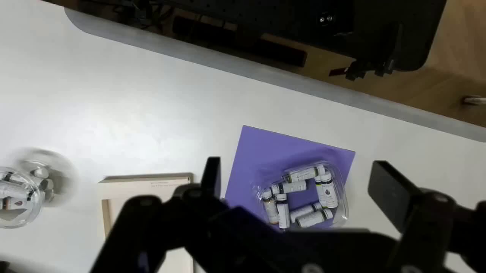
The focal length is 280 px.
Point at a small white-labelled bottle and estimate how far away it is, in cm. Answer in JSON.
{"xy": [328, 196], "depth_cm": 58.8}
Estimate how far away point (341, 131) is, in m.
0.611
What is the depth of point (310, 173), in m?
0.584
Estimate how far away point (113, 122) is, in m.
0.562
